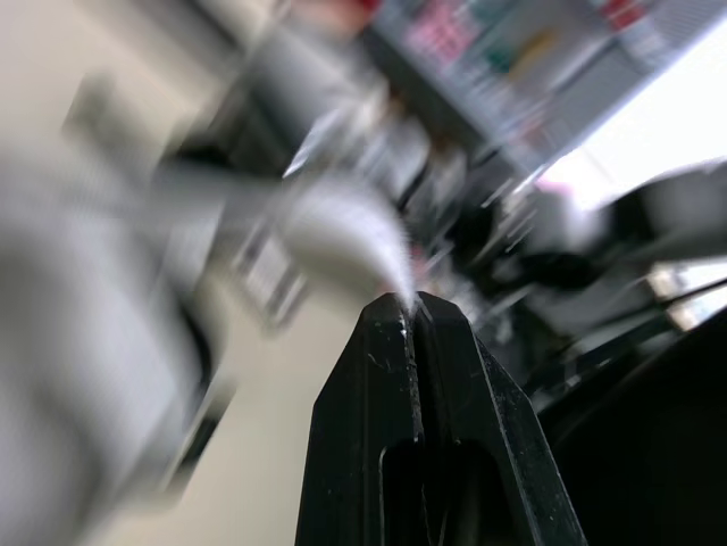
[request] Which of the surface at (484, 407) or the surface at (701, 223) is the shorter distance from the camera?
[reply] The surface at (484, 407)
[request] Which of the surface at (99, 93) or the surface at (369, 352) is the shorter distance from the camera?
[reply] The surface at (369, 352)
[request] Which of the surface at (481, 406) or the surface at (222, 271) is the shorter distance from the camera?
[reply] The surface at (481, 406)
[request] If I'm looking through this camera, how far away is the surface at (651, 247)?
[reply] 11.2 inches
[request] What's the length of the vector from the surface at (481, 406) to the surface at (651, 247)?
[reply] 11.1 inches
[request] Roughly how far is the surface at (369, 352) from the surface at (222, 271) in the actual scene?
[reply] 7.7 inches
